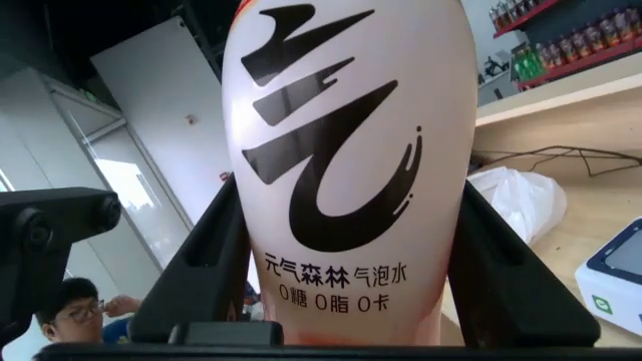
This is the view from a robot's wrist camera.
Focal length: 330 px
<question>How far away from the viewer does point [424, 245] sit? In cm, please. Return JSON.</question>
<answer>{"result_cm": 8.3}</answer>
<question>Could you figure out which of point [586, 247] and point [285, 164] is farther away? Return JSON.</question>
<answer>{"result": "point [586, 247]"}</answer>
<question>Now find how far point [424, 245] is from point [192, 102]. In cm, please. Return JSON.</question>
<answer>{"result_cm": 390.9}</answer>
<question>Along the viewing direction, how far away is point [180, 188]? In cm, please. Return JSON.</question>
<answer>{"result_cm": 373.4}</answer>
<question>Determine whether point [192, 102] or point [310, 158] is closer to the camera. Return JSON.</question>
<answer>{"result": "point [310, 158]"}</answer>
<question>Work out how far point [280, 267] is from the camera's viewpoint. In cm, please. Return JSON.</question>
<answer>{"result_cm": 8.5}</answer>
